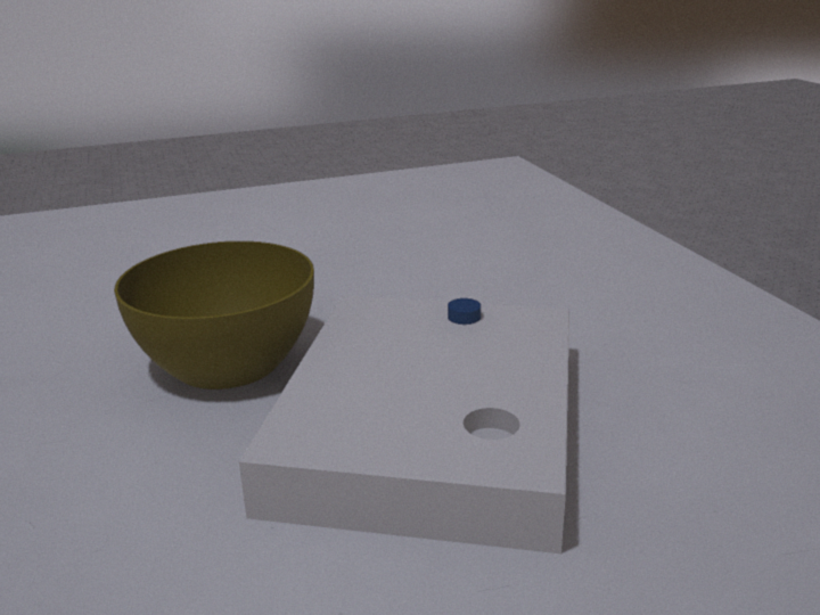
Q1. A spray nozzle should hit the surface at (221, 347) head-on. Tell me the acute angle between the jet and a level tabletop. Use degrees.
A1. about 15°

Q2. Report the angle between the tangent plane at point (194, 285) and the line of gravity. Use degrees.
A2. about 20°

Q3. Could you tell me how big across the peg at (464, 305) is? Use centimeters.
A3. about 1.7 centimeters

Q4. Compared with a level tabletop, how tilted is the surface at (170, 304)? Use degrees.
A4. about 65°

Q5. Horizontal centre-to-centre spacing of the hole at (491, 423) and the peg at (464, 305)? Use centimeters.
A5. about 9.7 centimeters

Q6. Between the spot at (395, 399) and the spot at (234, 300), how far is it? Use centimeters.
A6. about 15.6 centimeters

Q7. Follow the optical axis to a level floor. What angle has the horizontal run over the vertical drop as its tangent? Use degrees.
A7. about 64°

